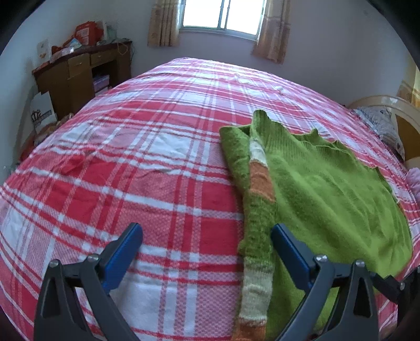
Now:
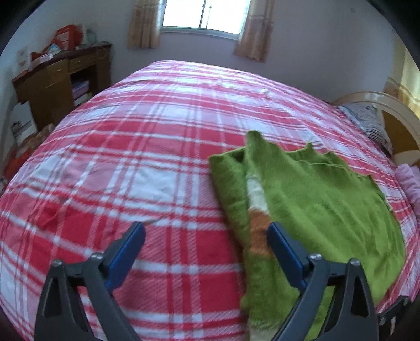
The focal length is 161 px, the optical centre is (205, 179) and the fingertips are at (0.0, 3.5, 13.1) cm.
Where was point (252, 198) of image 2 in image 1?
[252, 152]
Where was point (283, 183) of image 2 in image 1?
[285, 153]
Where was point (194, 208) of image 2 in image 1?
[204, 165]
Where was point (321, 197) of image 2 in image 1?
[322, 171]
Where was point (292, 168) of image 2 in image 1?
[295, 144]
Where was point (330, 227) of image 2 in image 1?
[329, 195]
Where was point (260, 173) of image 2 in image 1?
[263, 141]
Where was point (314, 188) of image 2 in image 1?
[316, 163]
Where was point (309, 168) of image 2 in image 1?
[312, 148]
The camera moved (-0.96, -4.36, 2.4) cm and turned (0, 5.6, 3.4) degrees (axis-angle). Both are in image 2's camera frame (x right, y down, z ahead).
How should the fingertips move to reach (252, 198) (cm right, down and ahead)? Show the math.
Same point in image 1: (252, 152)
Lens distortion: small
With the camera's turn undone = (252, 152) rotated by (0, -5.6, -3.4) degrees = (234, 150)
Shift in y = 150 − 198 = -48 px
Pixels from centre = 150 − 179 = -29 px
Depth = (focal length × move down − pixels from centre × move ahead) / shift = (161 × (-4.36) − (-29) × 2.4) / (-48) = (-701.96 − (-69.6)) / (-48) = -632.36 / (-48) = 13.2 cm
Right of the camera ≈ 4.0 cm
Down from the camera ≈ 1.6 cm
Offset = (right, down, depth) − fingertips = (4.0, 1.6, 13.2) − (0.0, 3.5, 13.1) = (4.0, -1.9, 0.1) cm
Would closing now pinch that exact spot? no
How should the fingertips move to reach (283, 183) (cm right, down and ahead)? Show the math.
Same point in image 1: (285, 153)
Lens distortion: too large to triangulate
Depth by eye ≈ 17.5 cm
Right of the camera ≈ 9.3 cm
Down from the camera ≈ 0.5 cm
Offset = (right, down, depth) − fingertips = (9.3, 0.5, 17.5) − (0.0, 3.5, 13.1) = (9.3, -3.0, 4.4) cm
Would closing now pinch that exact spot? no
